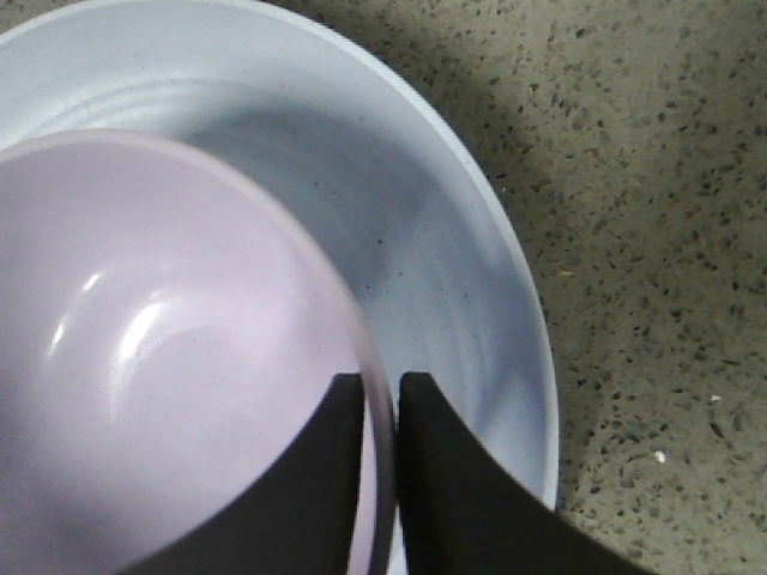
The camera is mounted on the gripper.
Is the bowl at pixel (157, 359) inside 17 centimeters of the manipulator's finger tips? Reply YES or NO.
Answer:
YES
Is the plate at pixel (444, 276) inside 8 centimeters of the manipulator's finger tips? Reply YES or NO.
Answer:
YES
